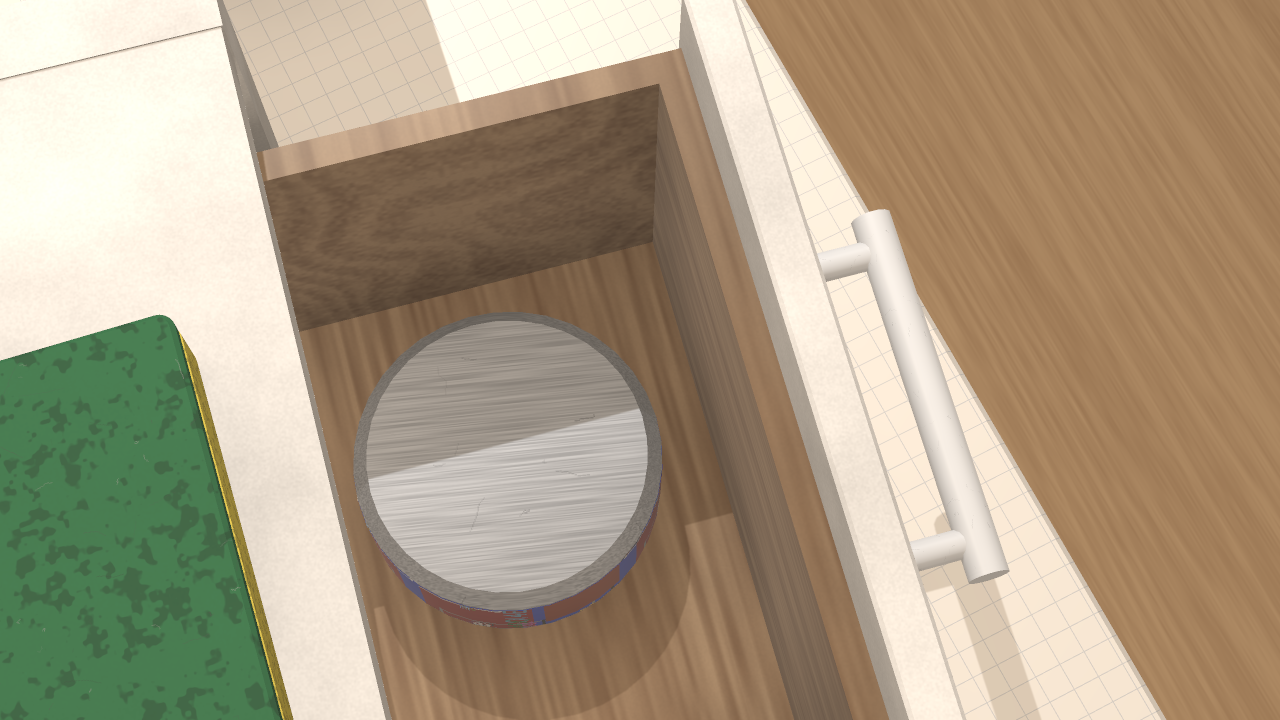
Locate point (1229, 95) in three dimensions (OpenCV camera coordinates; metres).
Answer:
(0.447, -0.201, 1.604)

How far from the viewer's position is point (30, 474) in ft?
1.385

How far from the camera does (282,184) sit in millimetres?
525

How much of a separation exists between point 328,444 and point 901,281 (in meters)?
0.176

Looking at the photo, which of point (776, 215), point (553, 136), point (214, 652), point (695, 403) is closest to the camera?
point (214, 652)

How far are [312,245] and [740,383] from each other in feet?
0.413

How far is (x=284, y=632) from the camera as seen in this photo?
440 mm

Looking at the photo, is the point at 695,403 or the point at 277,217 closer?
the point at 277,217

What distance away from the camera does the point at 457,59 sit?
67.5 cm

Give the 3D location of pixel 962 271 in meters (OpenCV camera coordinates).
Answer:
(0.238, -0.065, 1.559)

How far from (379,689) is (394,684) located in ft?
0.515

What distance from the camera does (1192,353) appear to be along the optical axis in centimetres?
154.1

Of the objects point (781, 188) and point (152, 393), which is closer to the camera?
point (152, 393)

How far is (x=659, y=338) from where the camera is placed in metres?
0.625

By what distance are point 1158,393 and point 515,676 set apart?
1025mm

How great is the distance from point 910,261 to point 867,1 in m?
0.214

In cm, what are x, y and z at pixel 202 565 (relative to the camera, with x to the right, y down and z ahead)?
(-8.6, 4.0, 41.7)

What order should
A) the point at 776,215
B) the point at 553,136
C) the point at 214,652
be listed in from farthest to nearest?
the point at 553,136 > the point at 776,215 > the point at 214,652

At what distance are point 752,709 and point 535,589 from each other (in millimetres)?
74

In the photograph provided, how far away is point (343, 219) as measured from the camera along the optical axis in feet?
1.823

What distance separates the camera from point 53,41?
18.89 inches

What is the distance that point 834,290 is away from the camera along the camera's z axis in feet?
2.141
